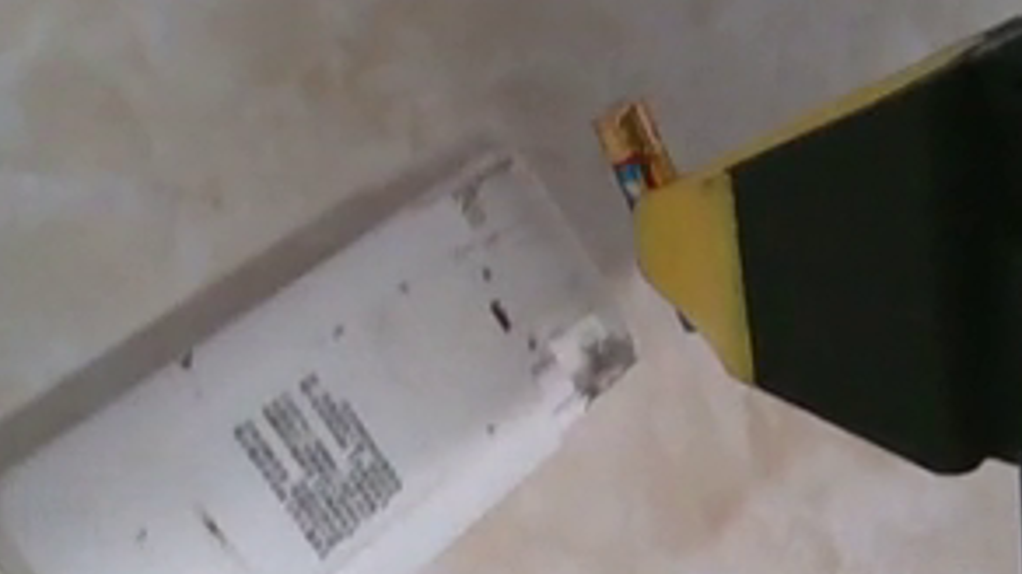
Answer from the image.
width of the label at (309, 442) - 1.9 centimeters
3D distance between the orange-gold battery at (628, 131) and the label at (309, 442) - 8.0 centimeters
